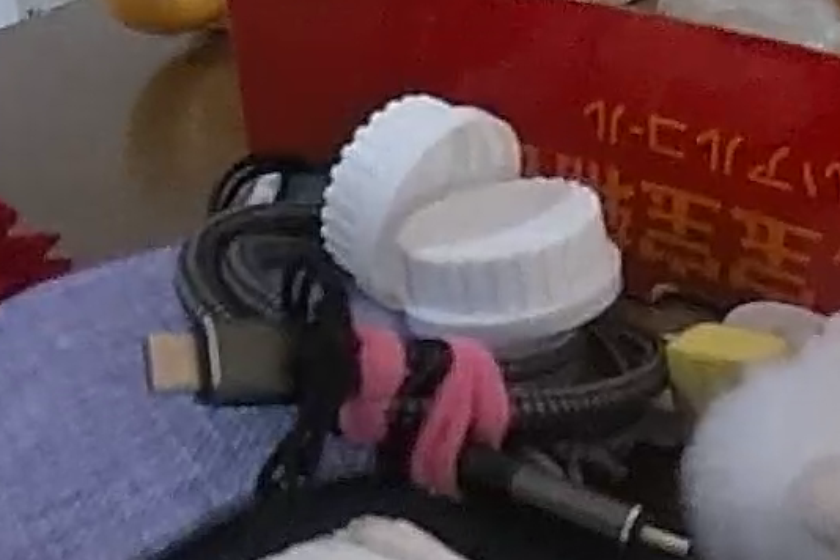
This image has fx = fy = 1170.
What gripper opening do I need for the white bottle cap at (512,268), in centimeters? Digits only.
3.8
